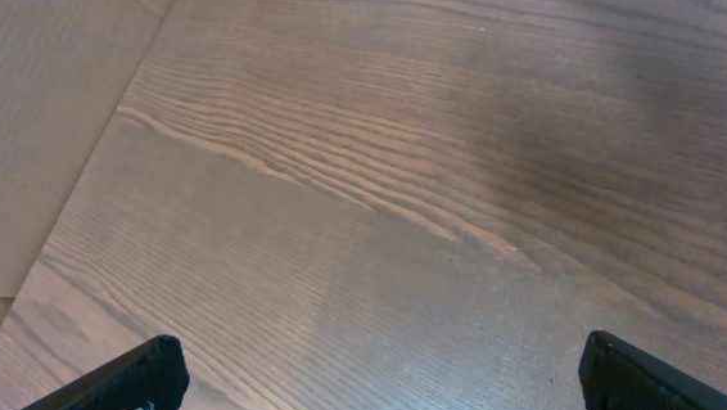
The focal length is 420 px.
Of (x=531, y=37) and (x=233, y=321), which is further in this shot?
(x=233, y=321)

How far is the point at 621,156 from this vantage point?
287 mm

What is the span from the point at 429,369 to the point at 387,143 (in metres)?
0.184

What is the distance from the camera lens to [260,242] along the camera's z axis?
38.0 centimetres

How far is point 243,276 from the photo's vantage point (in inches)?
14.84

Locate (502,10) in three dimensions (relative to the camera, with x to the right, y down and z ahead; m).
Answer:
(0.119, -0.166, 0.353)

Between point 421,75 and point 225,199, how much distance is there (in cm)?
22.0

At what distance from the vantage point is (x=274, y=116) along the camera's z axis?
415 millimetres

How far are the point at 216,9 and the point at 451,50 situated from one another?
299mm

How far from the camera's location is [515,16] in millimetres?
347

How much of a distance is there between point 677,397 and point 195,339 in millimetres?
383

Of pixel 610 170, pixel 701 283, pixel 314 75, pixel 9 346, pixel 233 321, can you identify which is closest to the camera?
pixel 701 283

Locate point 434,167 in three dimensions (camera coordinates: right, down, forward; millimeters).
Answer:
(58, -30, 337)

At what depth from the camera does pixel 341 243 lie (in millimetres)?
350

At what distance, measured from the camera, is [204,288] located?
389 mm

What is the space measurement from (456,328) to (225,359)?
7.92 inches

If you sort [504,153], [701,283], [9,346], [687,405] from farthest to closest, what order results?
[9,346]
[504,153]
[701,283]
[687,405]

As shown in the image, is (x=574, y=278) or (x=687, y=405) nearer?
(x=687, y=405)

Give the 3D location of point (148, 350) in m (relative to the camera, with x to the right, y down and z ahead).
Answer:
(-0.043, 0.029, 0.084)

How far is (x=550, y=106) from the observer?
0.315 meters

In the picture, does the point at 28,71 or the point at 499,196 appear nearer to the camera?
the point at 499,196

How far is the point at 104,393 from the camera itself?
0.070 meters

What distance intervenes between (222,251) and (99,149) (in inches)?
9.52
